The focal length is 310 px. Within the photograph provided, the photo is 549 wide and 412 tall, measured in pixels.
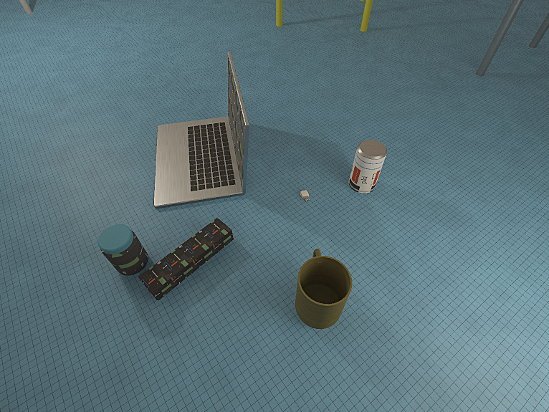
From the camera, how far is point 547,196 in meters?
0.766

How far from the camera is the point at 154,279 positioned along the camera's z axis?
59.5cm

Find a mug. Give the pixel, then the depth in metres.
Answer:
(322, 288), 0.617 metres

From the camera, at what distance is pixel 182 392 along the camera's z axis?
0.511 metres

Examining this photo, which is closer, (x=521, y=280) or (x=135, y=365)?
(x=135, y=365)

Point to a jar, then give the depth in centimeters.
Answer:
(122, 249), 57.7 centimeters

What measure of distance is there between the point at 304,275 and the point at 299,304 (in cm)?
5.3

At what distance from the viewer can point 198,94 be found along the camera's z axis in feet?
3.508

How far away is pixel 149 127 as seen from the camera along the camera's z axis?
3.128 feet

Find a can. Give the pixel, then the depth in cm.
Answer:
[367, 165], 70.3 cm

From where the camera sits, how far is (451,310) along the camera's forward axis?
591 millimetres

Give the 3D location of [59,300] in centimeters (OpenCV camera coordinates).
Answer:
(-41.8, 18.4, 61.1)

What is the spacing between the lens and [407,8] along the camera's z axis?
1.541m

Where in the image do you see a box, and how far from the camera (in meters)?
(186, 259), 0.623 meters

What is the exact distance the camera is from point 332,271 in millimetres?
567

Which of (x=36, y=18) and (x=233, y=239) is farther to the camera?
(x=36, y=18)

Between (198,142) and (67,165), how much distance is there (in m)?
0.356

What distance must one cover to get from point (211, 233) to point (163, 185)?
22.3 centimetres

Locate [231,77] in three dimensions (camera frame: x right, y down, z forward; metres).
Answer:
(-0.106, -0.319, 0.771)

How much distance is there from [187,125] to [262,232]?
450 mm

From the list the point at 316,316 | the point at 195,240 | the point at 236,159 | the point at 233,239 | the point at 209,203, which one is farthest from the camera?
the point at 236,159
